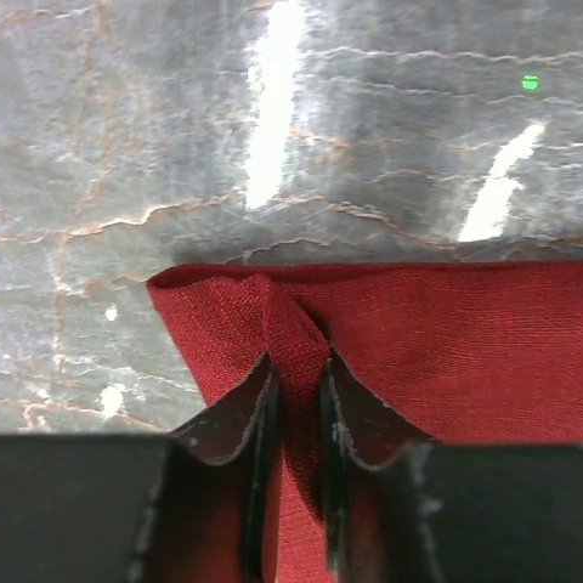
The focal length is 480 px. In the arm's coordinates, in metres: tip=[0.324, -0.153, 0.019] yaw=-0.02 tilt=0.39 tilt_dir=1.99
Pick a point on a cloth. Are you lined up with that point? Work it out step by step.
Cloth: at (499, 352)
Spot straight below the gripper: (305, 335)
Error right in the picture: about 0.058 m
Error up in the picture: about 0.008 m, ignoring height (the point only appears below the landing spot because of the viewpoint)
Picture right, in the arm's axes = (cos(yaw), sin(yaw)) = (cos(-0.02), sin(-0.02)) = (1.000, -0.020)
Picture up, in the arm's axes = (-sin(yaw), cos(yaw)) = (0.020, 1.000)
Move = error right * picture right + error up * picture up = 0.058 * (1.000, -0.020) + 0.008 * (0.020, 1.000) = (0.058, 0.007) m
Goal = tip + move = (0.324, -0.153) + (0.058, 0.007) = (0.382, -0.146) m
Distance to move = sqrt(0.058^2 + 0.007^2) = 0.058 m
Lined up (within 0.02 m)? 0.058 >= 0.02, so no
